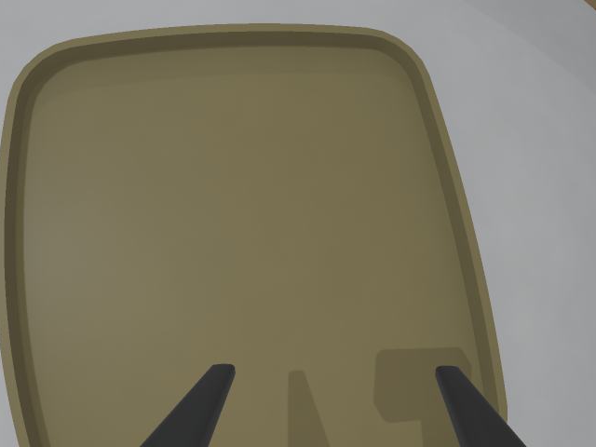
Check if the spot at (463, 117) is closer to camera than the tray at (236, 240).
no
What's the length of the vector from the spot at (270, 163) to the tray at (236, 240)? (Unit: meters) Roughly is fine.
~0.05 meters
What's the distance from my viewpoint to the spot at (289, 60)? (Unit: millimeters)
~227 millimeters
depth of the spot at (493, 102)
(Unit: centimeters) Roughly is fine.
~26 centimeters
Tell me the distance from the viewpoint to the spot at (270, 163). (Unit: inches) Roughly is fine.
~8 inches
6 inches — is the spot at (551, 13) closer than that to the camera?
no
